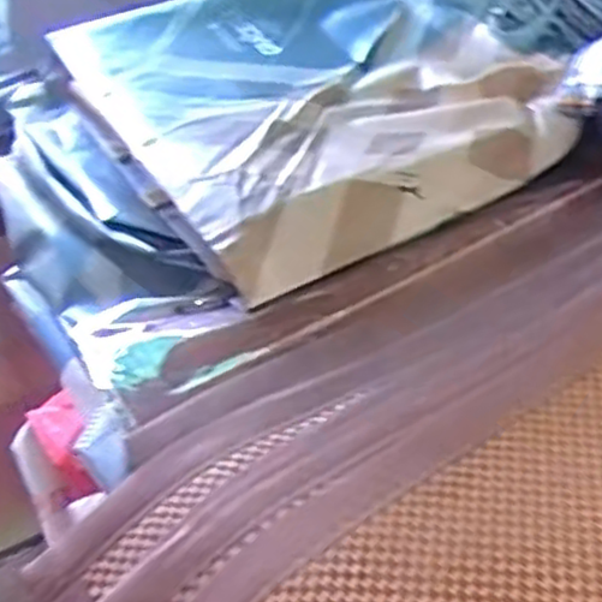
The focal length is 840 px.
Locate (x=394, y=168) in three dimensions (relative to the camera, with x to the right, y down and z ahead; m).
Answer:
(0.077, -0.109, 0.688)

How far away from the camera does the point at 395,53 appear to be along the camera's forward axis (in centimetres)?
88.8

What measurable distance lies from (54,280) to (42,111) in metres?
0.26

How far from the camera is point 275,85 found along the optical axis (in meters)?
0.86

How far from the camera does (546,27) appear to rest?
0.78 meters

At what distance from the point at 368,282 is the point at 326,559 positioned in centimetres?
24.8

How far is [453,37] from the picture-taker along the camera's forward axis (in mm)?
883

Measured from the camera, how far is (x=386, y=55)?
89.0 cm

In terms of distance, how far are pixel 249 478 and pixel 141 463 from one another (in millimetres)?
76

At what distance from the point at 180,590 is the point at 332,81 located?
22.21 inches

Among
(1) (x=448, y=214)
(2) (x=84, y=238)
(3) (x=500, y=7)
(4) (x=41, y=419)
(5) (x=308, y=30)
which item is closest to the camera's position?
(1) (x=448, y=214)

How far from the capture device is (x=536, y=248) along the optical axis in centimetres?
63.9

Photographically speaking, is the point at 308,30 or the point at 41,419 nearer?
the point at 308,30

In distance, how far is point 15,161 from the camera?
0.98 m

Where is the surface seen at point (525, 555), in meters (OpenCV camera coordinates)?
(0.113, 0.127, 0.423)

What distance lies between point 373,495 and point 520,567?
8.5cm

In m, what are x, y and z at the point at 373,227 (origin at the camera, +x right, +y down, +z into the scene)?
(0.057, -0.058, 0.656)

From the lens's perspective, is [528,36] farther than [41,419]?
No

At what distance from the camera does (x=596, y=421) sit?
484mm

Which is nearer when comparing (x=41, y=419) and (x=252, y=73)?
(x=252, y=73)

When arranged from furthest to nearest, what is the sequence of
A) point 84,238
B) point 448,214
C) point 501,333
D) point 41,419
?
1. point 41,419
2. point 84,238
3. point 448,214
4. point 501,333

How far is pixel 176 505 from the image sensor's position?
1.614ft

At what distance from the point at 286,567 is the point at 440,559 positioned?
7.7 cm
